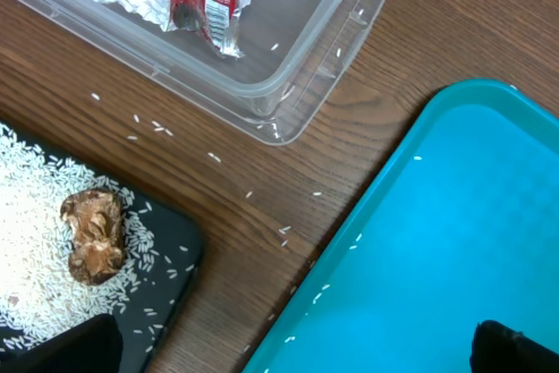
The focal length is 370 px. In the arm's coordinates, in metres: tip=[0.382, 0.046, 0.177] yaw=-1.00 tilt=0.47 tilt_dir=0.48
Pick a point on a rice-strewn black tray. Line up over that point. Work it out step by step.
Rice-strewn black tray: at (175, 228)
Going straight down, the gripper lands at: (285, 253)
Offset right in the picture ≈ -0.082 m
Offset up in the picture ≈ 0.018 m
Picture right, in the arm's axes = (cos(yaw), sin(yaw)) = (cos(-1.00), sin(-1.00)) = (0.540, -0.841)
Picture up, in the arm's axes = (-sin(yaw), cos(yaw)) = (0.841, 0.540)
Move = offset right × picture right + offset up × picture up = -0.082 × (0.540, -0.841) + 0.018 × (0.841, 0.540) = (-0.029, 0.079) m
Target = tip + move = (0.382, 0.046) + (-0.029, 0.079) = (0.353, 0.125) m
Distance to move = √((-0.029)² + 0.079²) = 0.084 m
Lined up to begin with (within 0.02 m)? 0.084 ≥ 0.02, so no
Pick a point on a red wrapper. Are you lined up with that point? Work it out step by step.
Red wrapper: at (208, 17)
Going straight down, the gripper lands at: (285, 253)
Offset right in the picture ≈ -0.051 m
Offset up in the picture ≈ 0.153 m
Picture right, in the arm's axes = (cos(yaw), sin(yaw)) = (cos(-1.00), sin(-1.00)) = (0.540, -0.841)
Picture up, in the arm's axes = (-sin(yaw), cos(yaw)) = (0.841, 0.540)
Move = offset right × picture right + offset up × picture up = -0.051 × (0.540, -0.841) + 0.153 × (0.841, 0.540) = (0.101, 0.126) m
Target = tip + move = (0.382, 0.046) + (0.101, 0.126) = (0.483, 0.172) m
Distance to move = √(0.101² + 0.126²) = 0.161 m
Lined up (within 0.02 m)? 0.161 ≥ 0.02, so no
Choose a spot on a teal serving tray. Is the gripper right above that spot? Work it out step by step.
Teal serving tray: at (499, 230)
Going straight down, the gripper lands at: (285, 253)
Offset right in the picture ≈ 0.163 m
Offset up in the picture ≈ 0.018 m
Picture right, in the arm's axes = (cos(yaw), sin(yaw)) = (cos(-1.00), sin(-1.00)) = (0.540, -0.841)
Picture up, in the arm's axes = (-sin(yaw), cos(yaw)) = (0.841, 0.540)
Move = offset right × picture right + offset up × picture up = 0.163 × (0.540, -0.841) + 0.018 × (0.841, 0.540) = (0.103, -0.127) m
Target = tip + move = (0.382, 0.046) + (0.103, -0.127) = (0.485, -0.081) m
Distance to move = √(0.103² + (-0.127)²) = 0.164 m
Lined up (within 0.02 m)? 0.164 ≥ 0.02, so no
